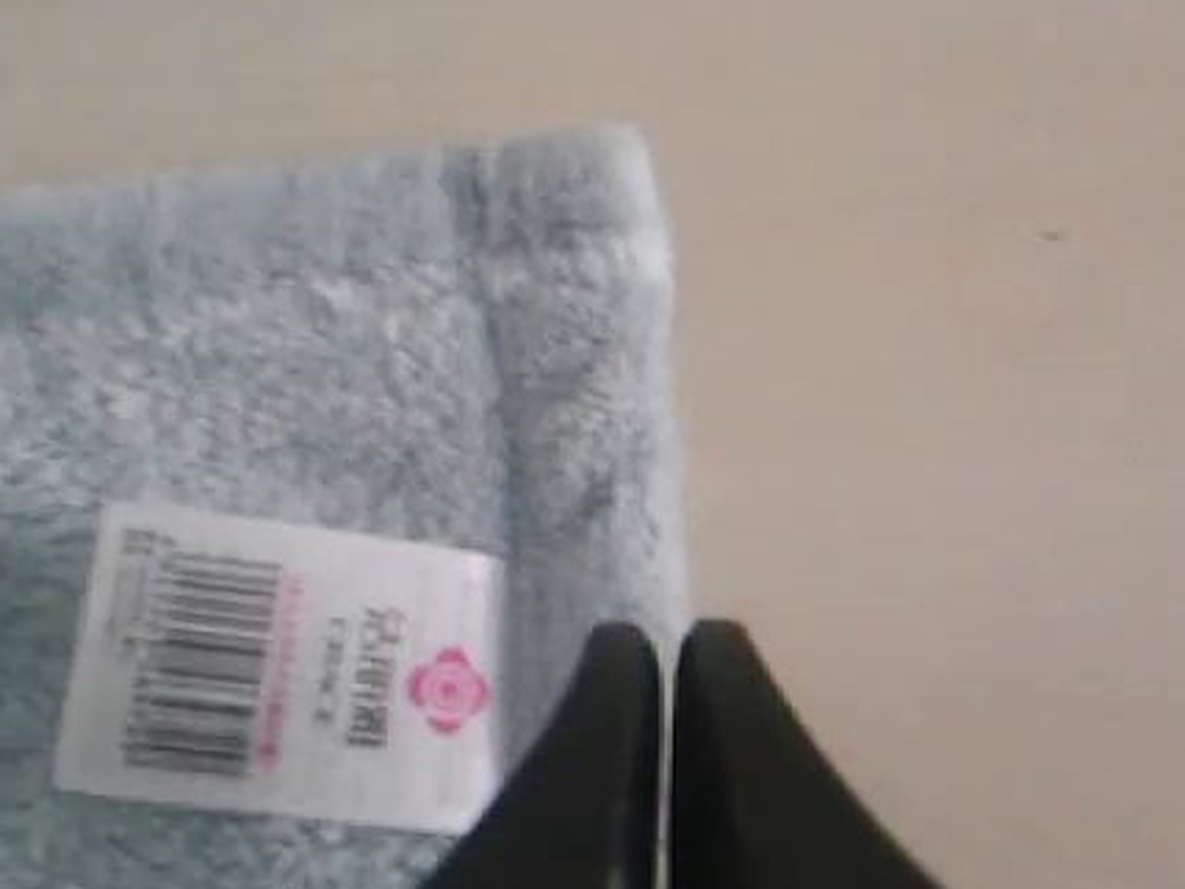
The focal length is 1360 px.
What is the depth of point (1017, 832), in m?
0.152
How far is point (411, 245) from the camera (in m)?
0.175
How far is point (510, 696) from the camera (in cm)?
15.8
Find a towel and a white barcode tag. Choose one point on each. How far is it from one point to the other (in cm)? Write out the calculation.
Towel: pixel (408, 347), depth: about 17.1 cm
White barcode tag: pixel (283, 668), depth: about 16.0 cm
Offset in the image plane: about 4.0 cm
Depth offset = 17.1 - 16.0 = 1.1 cm
Distance = sqrt(offset in the image plane^2 + depth offset^2) = sqrt(4.0^2 + 1.1^2) = 4.1 cm
